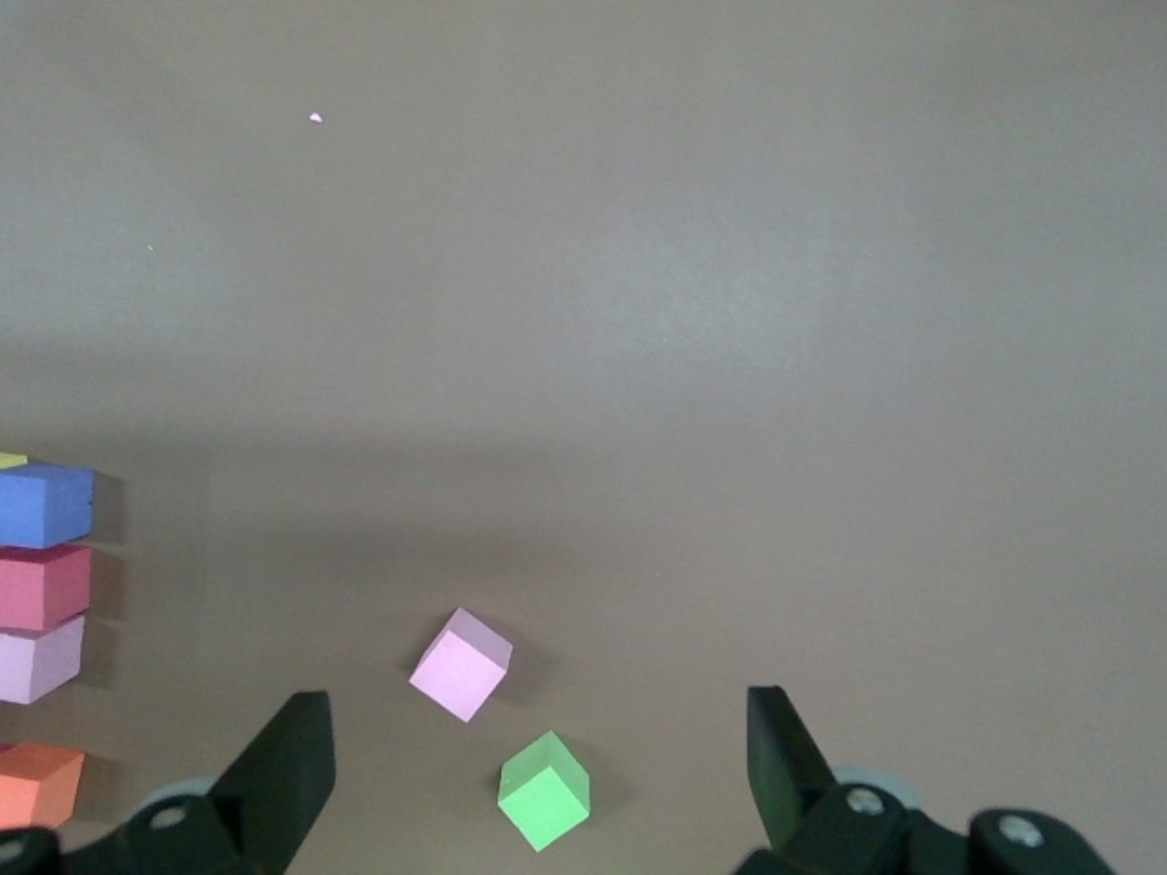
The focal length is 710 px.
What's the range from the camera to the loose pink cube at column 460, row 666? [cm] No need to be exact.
61 cm.

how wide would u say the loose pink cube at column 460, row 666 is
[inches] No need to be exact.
3 in.

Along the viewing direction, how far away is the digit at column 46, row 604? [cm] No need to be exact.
60 cm.

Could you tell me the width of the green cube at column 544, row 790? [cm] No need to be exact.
8 cm.

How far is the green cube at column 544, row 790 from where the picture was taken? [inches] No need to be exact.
24 in.

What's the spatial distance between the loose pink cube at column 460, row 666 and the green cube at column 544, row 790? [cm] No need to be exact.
13 cm.

